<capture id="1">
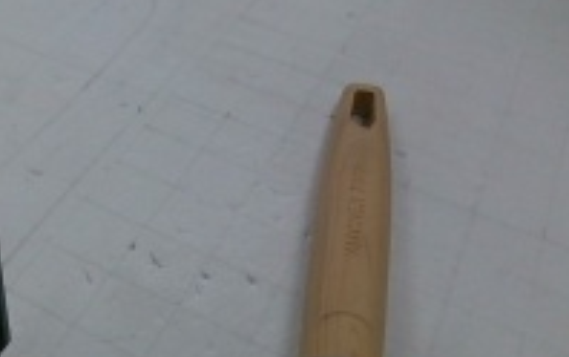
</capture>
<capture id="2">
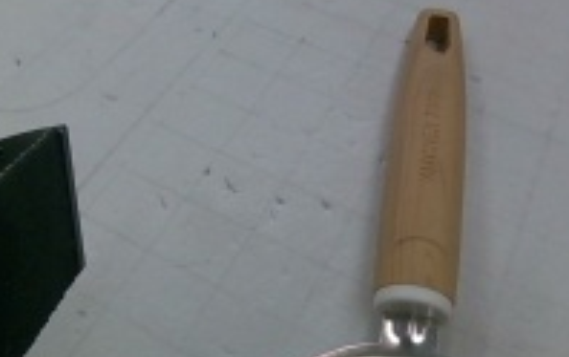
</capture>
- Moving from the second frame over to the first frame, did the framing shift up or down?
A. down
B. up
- B.
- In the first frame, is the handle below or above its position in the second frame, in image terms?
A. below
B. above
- A.
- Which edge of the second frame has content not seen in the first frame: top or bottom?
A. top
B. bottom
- B.
